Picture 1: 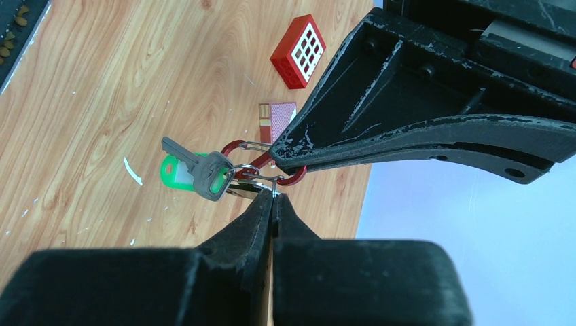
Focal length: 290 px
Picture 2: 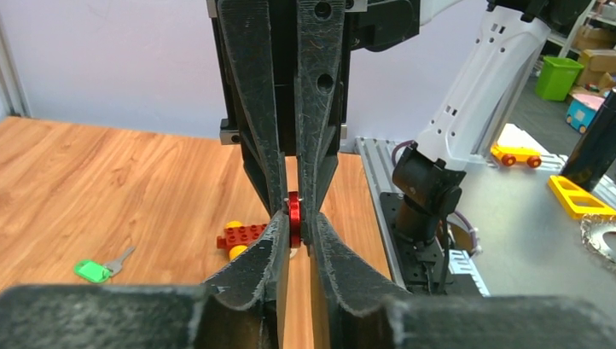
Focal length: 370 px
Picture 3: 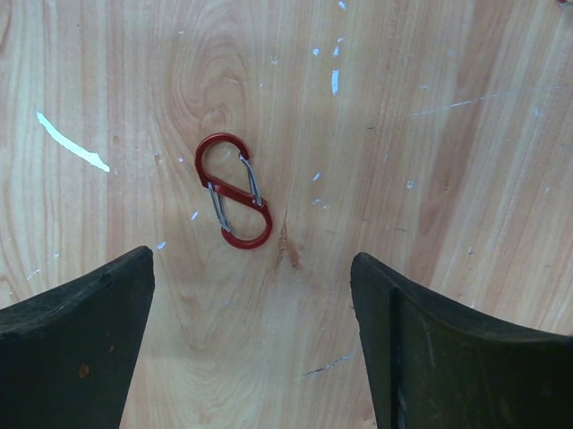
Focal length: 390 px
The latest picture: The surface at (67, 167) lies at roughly 15.2 cm from the camera.
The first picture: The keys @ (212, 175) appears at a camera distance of 15.4 cm.
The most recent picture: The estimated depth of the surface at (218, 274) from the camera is 17.6 cm.
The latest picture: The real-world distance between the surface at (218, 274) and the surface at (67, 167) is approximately 7.9 cm.
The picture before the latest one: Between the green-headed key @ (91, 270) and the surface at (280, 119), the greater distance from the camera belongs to the green-headed key @ (91, 270).
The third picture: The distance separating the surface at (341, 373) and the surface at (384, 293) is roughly 11.6 cm.
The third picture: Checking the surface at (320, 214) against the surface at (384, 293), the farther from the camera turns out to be the surface at (320, 214).
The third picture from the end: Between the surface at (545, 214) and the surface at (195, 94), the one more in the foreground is the surface at (195, 94).
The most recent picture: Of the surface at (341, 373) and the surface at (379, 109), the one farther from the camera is the surface at (341, 373).
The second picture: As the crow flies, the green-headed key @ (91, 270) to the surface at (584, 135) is 91.8 cm.
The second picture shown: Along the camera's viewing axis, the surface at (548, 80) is 384.6 cm out.
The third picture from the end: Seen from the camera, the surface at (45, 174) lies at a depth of 23.3 cm.
